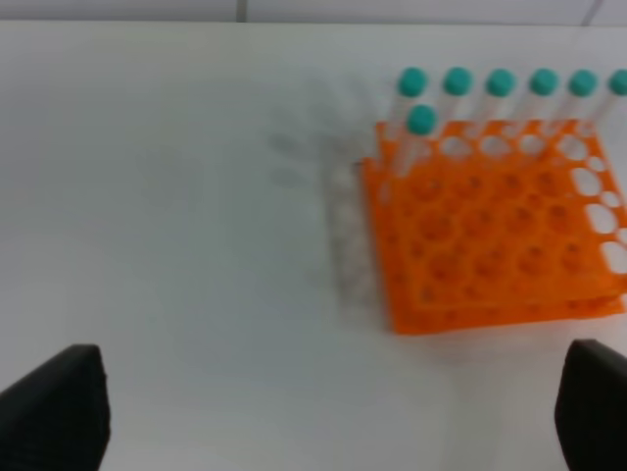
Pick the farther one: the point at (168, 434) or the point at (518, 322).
The point at (518, 322)
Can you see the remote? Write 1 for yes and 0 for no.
0
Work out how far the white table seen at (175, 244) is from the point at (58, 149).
13.0 cm
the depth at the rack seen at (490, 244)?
46.8 cm
